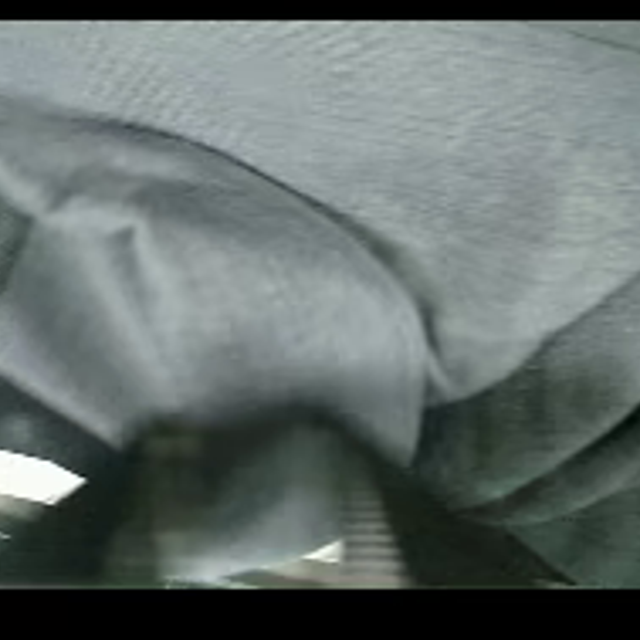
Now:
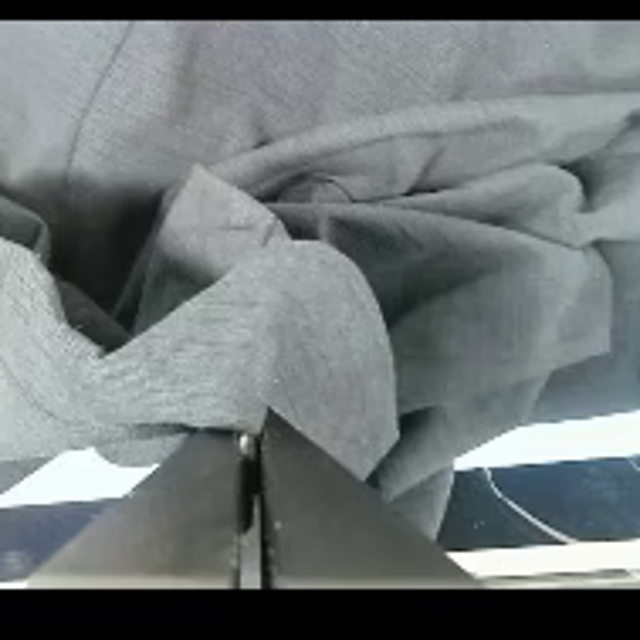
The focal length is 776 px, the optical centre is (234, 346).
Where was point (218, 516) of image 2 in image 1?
on the gripper
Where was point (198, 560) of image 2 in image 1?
on the gripper
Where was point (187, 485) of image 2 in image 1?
on the gripper
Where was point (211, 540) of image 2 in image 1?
on the gripper
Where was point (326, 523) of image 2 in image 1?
on the gripper
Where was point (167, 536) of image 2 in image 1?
on the gripper
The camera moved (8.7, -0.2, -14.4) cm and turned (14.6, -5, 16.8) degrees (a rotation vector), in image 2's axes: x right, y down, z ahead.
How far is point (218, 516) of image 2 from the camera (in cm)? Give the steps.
Same point in image 1: it moves with the camera, so can't triangulate
Depth ~ 11.5 cm
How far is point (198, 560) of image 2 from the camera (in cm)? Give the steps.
Same point in image 1: it moves with the camera, so can't triangulate
Depth ~ 10.4 cm
